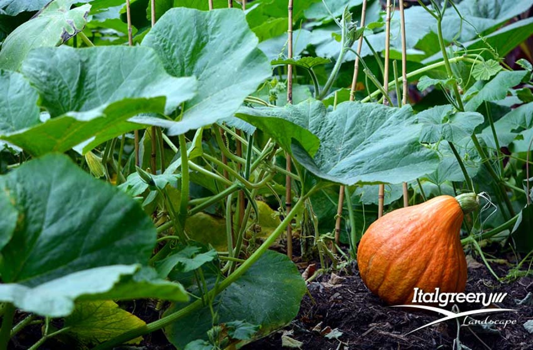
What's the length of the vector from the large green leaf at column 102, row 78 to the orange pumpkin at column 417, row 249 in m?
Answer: Around 0.71m
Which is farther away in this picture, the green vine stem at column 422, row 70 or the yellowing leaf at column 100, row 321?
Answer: The green vine stem
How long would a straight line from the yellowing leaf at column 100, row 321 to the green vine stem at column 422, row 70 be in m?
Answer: Around 0.99m
